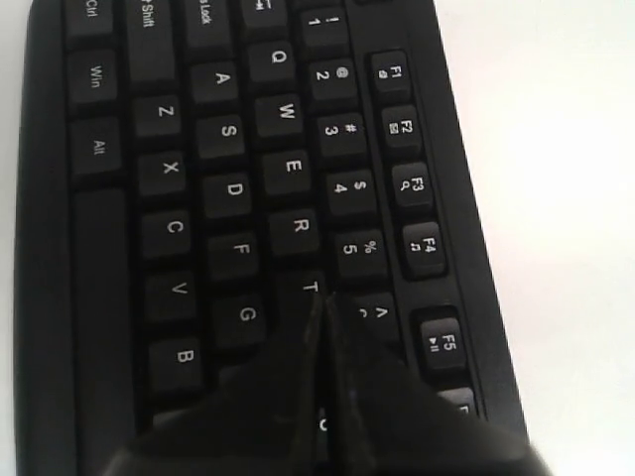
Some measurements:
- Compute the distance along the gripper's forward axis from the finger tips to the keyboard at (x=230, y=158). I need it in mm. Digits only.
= 48
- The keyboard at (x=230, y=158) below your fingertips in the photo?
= no
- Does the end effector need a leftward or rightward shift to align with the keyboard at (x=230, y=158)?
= left
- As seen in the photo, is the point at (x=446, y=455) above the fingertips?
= no
